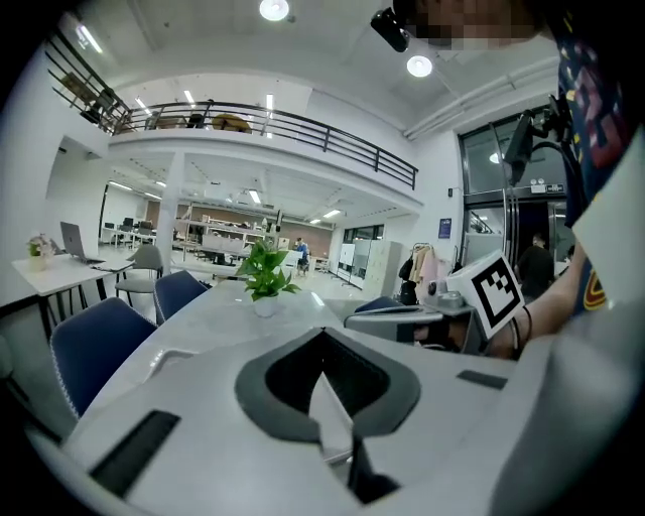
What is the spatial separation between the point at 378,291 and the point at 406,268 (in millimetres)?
1241

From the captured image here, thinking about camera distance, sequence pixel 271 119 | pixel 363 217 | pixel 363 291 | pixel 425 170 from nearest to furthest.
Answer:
pixel 271 119
pixel 425 170
pixel 363 291
pixel 363 217

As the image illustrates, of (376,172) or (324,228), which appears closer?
(376,172)

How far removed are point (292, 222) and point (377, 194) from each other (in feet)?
12.279

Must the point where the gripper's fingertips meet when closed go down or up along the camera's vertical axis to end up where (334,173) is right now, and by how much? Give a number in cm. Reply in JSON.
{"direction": "up", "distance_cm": 163.6}

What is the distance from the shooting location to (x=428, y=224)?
129.06 inches

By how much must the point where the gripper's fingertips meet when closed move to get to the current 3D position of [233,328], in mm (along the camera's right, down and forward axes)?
(-326, 206, 355)

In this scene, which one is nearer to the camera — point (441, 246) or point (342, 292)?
point (441, 246)

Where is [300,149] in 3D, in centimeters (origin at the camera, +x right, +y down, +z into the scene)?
(-40.2, -191.7, 242.5)

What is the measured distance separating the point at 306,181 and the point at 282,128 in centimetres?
133.4

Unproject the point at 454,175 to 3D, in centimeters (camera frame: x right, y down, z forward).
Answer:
(299.9, -182.1, 261.0)

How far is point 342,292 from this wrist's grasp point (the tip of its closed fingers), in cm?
468.7

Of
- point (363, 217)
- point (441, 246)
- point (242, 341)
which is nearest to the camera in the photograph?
point (242, 341)

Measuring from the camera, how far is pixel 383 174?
3.312 meters

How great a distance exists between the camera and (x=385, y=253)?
4068 millimetres

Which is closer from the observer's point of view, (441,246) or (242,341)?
(242,341)

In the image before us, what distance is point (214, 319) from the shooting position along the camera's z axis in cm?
47.7

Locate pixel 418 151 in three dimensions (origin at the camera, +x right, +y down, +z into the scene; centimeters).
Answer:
(280.9, -304.5, 352.6)

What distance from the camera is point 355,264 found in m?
5.953

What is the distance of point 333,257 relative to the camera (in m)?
6.465

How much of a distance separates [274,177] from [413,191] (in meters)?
3.515

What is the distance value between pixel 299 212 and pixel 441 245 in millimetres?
4617

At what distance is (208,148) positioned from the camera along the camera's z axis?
1995mm

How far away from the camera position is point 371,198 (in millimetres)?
3331

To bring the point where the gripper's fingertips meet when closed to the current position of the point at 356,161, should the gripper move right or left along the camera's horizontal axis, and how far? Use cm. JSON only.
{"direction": "right", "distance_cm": 74.6}

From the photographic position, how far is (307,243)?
20.618ft

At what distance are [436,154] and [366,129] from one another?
195.5 cm
